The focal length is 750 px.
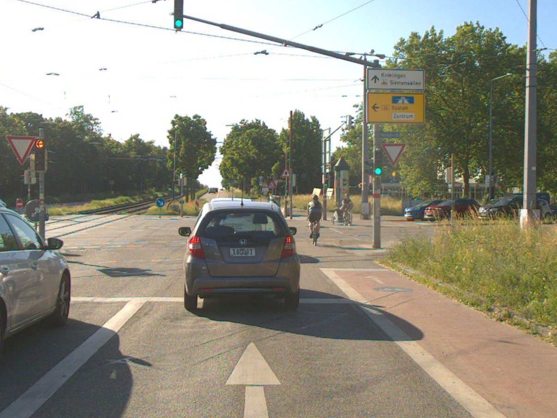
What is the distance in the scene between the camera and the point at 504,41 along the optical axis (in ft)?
232

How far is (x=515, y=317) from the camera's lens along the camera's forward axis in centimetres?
1018

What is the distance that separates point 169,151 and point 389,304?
218ft

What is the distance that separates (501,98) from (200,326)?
66.1 meters

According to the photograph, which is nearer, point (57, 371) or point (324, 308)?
point (57, 371)

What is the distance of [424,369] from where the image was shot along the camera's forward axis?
7335 mm

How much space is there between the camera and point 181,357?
772cm

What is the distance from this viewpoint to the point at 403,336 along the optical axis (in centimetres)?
891

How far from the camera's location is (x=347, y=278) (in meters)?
15.2

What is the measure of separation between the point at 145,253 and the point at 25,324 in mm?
14697

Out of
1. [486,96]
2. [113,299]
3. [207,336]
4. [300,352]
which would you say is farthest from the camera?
[486,96]

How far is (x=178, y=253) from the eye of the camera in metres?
22.3

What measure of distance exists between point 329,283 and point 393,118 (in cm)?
1181

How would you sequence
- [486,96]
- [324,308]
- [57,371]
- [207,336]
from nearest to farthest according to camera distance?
[57,371], [207,336], [324,308], [486,96]

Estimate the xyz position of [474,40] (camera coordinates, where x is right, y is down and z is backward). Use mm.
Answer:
(18595, -15212, -71127)

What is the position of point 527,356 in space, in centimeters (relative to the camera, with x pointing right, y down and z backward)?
(261, 147, -791)

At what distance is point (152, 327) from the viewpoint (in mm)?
9243

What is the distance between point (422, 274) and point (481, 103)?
57.7m

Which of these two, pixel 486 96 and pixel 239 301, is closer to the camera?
pixel 239 301

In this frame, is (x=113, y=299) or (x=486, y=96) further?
(x=486, y=96)

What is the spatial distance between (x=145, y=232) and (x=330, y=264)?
17319 mm

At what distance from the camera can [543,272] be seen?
1056cm

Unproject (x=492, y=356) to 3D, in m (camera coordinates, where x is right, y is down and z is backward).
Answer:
(2.23, 1.46, -7.85)
